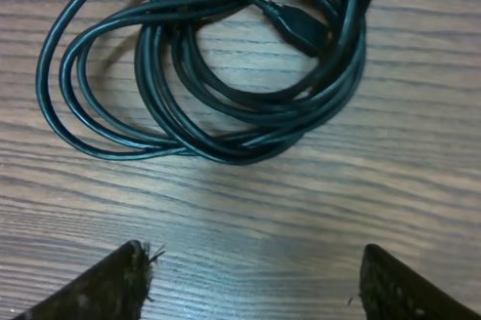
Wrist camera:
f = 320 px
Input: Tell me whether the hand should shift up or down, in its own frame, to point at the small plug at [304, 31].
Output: In the end effector's frame, pointing straight at the small plug at [304, 31] requires the gripper to move up.
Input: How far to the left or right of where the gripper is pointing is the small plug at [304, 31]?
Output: Roughly 2.3 centimeters right for the small plug at [304, 31].
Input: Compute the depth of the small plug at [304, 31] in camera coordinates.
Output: About 16.8 centimeters.
